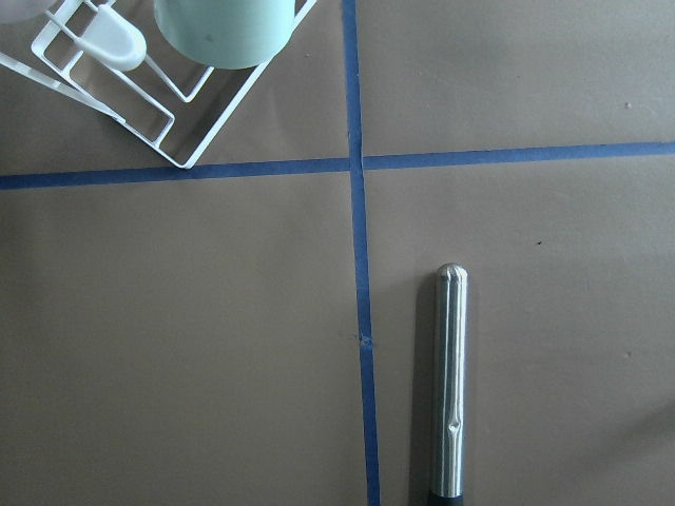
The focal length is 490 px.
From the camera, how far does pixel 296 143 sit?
0.355 m

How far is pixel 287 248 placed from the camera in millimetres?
362

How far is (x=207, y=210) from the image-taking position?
0.356 meters

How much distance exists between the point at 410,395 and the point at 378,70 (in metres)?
0.244

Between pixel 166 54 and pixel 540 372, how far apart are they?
14.30 inches

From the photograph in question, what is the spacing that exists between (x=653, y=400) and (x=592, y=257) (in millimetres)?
127

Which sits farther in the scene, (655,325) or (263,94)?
(655,325)

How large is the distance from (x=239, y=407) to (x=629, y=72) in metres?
0.384

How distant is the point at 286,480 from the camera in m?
0.377

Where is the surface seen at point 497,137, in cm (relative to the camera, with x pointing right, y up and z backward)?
(11.8, 8.7, -36.2)

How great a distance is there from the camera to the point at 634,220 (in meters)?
0.373

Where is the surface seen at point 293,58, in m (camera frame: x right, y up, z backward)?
(-0.032, 0.141, -0.350)

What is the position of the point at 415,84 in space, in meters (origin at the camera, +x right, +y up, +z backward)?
(0.056, 0.124, -0.356)

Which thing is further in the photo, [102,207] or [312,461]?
[312,461]

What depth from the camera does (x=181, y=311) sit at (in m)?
0.361

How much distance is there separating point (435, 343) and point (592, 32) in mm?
257

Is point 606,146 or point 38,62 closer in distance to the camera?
point 38,62

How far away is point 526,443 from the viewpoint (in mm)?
385

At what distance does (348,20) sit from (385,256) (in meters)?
0.172

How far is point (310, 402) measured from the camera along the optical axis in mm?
373

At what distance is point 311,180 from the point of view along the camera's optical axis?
358 mm
